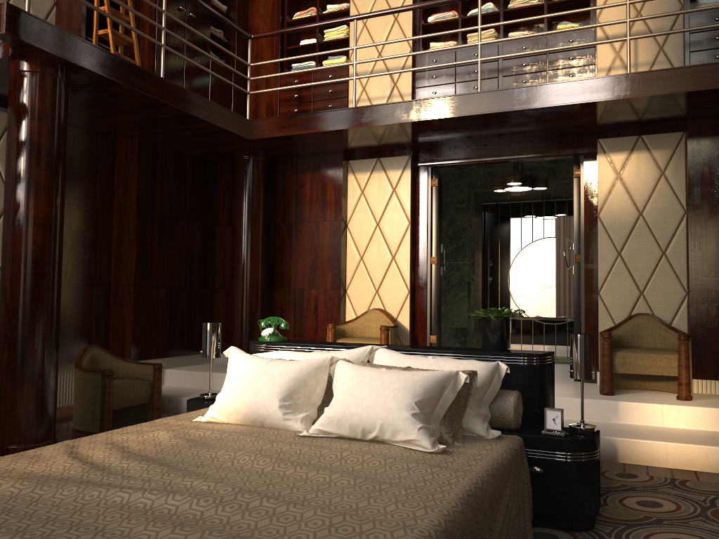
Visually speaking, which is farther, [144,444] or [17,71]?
[17,71]

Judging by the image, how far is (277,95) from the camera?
5.98 metres

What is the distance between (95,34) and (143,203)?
132cm

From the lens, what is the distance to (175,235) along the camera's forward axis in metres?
5.48

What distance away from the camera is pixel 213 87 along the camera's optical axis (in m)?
5.70

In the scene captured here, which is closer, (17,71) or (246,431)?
(246,431)

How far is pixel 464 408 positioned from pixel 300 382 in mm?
631

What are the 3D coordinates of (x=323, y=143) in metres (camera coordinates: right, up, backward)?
(-0.30, 1.06, -5.23)

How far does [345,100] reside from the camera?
5699 mm

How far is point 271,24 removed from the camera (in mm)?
6053

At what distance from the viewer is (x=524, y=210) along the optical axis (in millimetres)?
6826

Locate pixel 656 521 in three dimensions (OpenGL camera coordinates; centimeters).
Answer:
(120, -102, -252)

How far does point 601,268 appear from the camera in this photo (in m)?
4.69

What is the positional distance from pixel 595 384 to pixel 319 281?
2.42m

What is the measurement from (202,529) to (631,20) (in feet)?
13.3

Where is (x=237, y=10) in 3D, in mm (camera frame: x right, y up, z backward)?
(-1174, 2500, -6000)

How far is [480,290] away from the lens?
6974mm

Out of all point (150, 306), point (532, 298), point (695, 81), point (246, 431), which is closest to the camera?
point (246, 431)

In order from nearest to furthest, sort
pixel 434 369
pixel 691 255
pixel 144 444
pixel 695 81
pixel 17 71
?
pixel 144 444, pixel 434 369, pixel 17 71, pixel 695 81, pixel 691 255

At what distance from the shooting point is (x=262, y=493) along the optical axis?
1613 millimetres

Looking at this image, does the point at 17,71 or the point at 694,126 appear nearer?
the point at 17,71

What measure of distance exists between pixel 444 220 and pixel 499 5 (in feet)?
7.42

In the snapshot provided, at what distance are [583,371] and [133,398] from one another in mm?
3050
